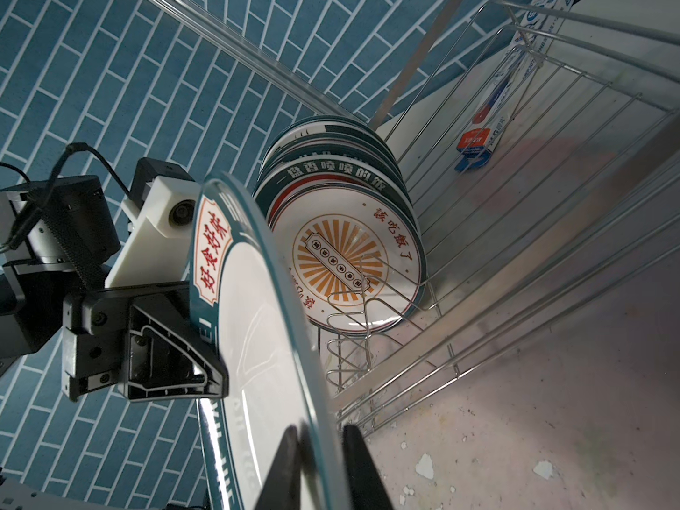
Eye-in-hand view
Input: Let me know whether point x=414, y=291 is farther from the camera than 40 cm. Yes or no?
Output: No.
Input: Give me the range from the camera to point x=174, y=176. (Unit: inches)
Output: Close to 7.1 in.
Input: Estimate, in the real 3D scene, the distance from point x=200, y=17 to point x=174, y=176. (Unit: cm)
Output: About 64.7 cm apart.
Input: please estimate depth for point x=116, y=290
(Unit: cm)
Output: Depth: 18.2 cm.
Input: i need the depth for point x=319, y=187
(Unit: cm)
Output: Its depth is about 31.0 cm.
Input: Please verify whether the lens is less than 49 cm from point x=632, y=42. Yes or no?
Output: Yes.
